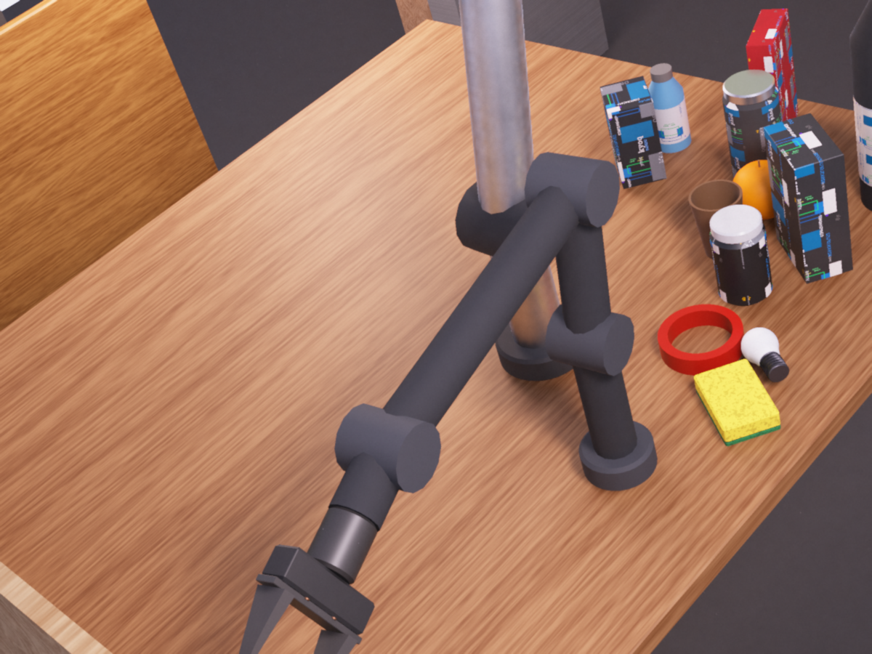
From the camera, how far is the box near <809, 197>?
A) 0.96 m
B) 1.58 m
B
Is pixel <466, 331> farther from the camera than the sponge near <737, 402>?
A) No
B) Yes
A
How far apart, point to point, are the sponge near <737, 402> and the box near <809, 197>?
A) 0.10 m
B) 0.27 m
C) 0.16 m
B
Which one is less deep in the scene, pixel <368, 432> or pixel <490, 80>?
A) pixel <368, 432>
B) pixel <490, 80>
A
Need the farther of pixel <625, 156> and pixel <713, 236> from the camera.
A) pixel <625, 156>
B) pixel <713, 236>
A
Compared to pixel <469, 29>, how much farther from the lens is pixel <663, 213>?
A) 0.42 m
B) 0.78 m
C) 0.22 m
A
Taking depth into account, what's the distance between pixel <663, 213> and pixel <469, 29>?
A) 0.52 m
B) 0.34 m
A
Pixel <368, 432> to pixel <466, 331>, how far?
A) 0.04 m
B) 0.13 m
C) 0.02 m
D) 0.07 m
B
